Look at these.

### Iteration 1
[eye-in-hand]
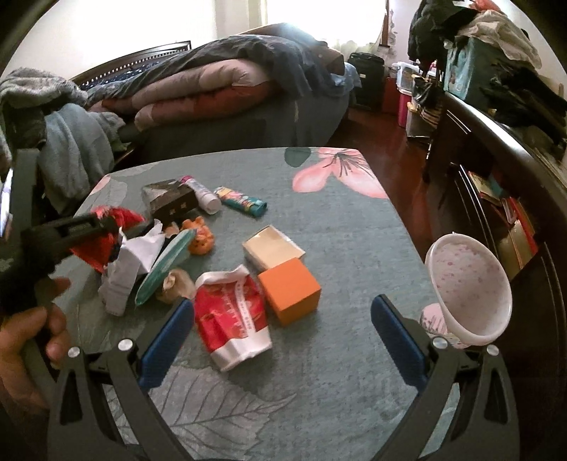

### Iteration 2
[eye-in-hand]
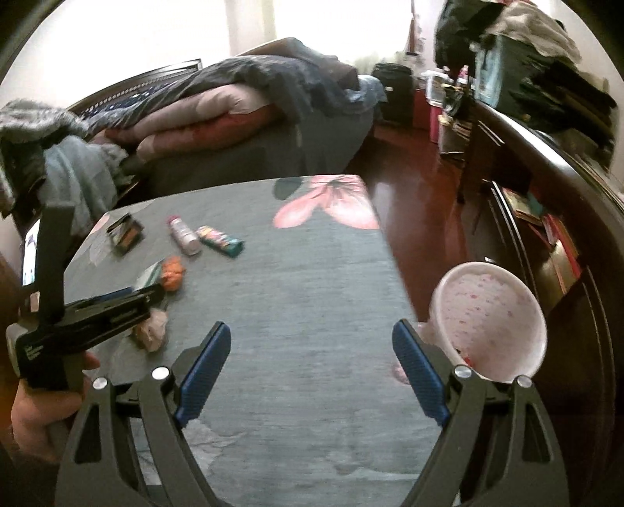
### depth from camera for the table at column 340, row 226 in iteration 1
24.0 cm

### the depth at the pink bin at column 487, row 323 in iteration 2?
38.8 cm


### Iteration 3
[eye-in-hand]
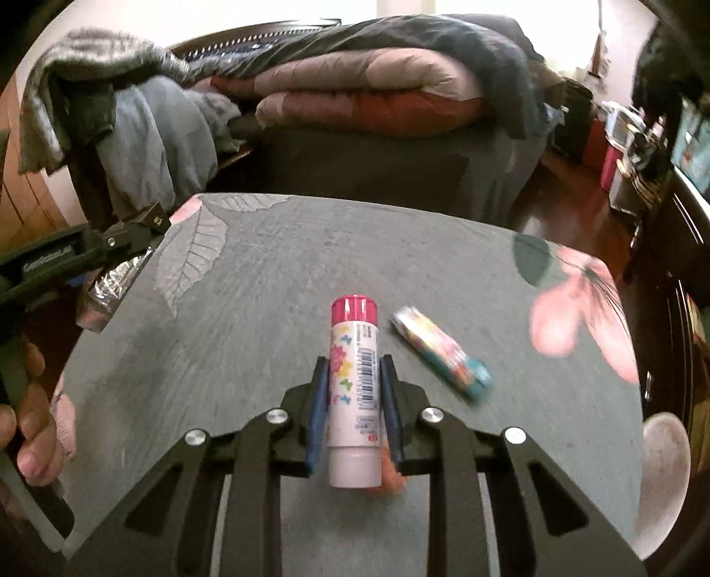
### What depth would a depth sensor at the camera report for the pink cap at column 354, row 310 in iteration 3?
12.1 cm

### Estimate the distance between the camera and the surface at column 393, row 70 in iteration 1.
177.6 cm


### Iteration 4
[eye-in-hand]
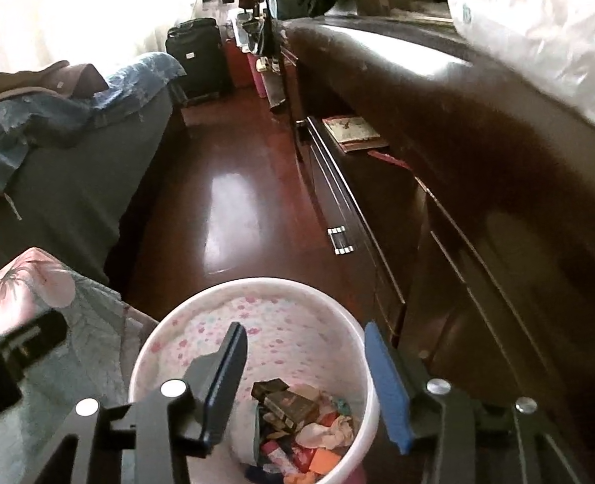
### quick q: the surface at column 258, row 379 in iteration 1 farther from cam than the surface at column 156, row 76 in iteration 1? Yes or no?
No

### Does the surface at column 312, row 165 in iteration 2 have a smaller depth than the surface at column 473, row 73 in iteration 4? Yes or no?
No

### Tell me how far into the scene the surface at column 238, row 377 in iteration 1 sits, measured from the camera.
13.8 cm

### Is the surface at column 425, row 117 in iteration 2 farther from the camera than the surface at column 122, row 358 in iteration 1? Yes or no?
Yes

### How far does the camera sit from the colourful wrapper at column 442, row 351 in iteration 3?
16.4 cm

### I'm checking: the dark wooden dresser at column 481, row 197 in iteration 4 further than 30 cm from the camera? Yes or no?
No

